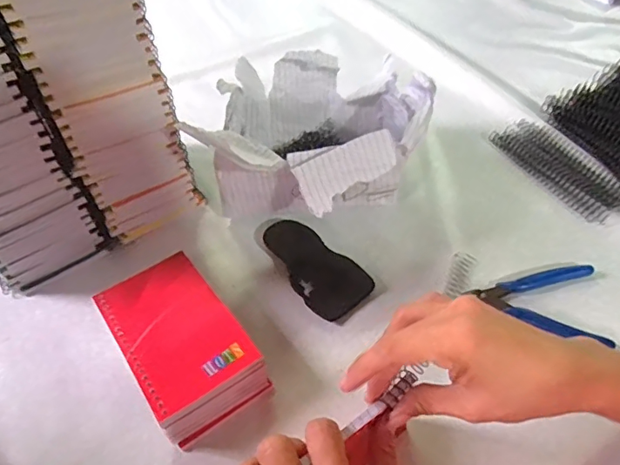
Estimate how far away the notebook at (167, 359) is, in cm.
38.6
